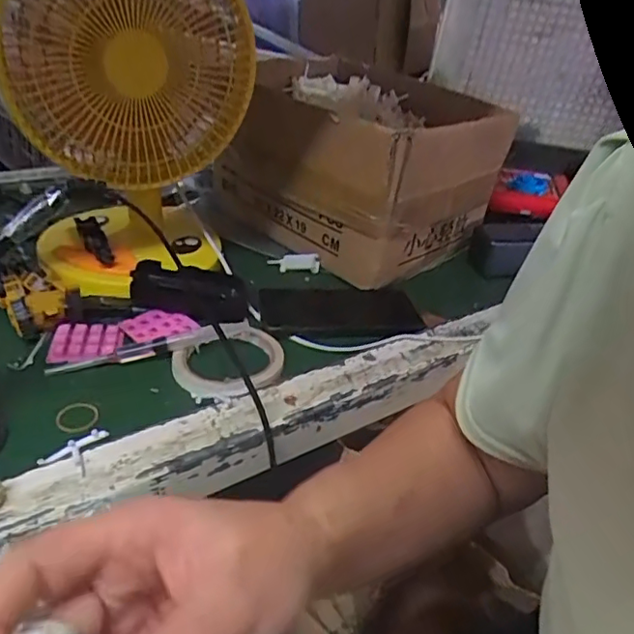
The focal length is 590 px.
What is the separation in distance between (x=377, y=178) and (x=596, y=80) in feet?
2.72

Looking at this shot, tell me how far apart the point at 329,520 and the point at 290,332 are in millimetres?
317

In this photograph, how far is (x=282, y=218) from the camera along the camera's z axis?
70.1 centimetres

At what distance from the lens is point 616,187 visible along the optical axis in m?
0.26

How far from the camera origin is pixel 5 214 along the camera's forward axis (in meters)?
0.72

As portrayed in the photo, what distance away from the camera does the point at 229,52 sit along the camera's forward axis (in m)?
0.53

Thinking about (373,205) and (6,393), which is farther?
(373,205)

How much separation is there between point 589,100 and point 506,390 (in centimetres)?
109.1

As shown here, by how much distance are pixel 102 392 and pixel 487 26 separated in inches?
39.31

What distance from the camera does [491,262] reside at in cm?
73.8

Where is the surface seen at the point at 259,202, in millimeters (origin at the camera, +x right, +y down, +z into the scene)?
(-71, -141, 722)

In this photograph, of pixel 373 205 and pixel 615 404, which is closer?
pixel 615 404

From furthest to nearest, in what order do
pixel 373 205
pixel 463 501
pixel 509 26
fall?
pixel 509 26, pixel 373 205, pixel 463 501

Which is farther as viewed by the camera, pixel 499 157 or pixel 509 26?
pixel 509 26

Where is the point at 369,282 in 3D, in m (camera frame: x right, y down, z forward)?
(0.058, -0.038, 0.647)

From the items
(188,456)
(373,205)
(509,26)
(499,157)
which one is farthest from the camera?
(509,26)

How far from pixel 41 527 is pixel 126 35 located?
0.37 metres

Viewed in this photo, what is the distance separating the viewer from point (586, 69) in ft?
3.81

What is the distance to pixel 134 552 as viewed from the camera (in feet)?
0.68

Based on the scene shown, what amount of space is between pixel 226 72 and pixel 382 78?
0.84m

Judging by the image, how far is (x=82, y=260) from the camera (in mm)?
596

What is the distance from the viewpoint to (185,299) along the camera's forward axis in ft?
1.93

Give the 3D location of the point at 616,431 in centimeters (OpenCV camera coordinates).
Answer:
(12.4, 4.7, 24.3)
